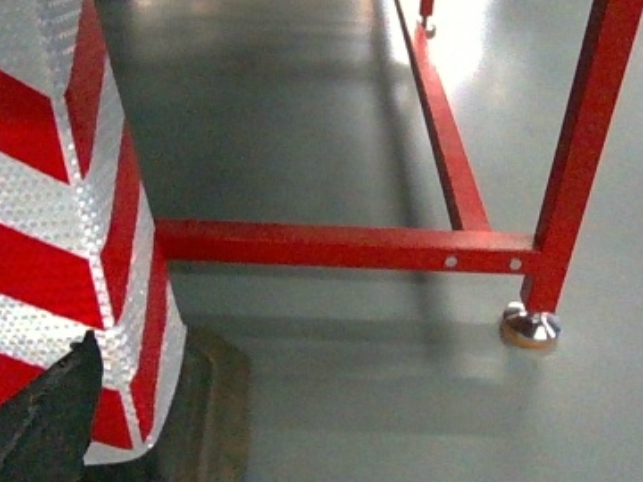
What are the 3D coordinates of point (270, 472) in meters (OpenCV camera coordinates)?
(-0.054, 0.242, 0.759)

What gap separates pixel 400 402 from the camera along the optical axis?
85.0cm

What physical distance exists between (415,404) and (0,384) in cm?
46.1

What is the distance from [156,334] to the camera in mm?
673

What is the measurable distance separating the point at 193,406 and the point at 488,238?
15.94 inches

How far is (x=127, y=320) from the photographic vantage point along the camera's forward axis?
595mm

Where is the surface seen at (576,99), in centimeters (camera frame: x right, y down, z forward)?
(27.2, -15.3, 76.6)

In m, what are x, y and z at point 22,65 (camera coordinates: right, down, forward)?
(-0.202, -0.119, 0.472)

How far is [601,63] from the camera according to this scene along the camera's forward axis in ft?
2.37

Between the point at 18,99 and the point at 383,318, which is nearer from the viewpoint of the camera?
the point at 18,99

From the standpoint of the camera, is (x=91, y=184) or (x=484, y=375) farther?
(x=484, y=375)

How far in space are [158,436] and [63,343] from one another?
0.469 feet

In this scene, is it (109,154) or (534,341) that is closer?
(109,154)

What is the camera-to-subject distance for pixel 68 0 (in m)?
0.50

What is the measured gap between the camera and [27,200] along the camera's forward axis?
51.6 cm

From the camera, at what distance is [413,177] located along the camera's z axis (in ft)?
4.21

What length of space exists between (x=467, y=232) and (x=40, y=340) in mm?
528

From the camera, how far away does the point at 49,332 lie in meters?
0.57

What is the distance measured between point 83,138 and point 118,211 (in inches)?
3.42

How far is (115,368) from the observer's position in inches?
23.21

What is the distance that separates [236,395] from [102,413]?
0.713 feet
